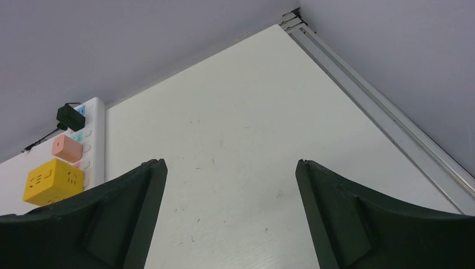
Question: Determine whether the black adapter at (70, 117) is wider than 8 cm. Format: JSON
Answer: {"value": false}

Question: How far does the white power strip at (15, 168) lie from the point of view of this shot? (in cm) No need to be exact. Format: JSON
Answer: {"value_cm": 58}

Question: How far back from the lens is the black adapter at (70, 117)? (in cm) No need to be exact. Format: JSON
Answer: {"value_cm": 52}

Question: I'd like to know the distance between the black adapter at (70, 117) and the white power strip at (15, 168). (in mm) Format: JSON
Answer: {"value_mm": 226}

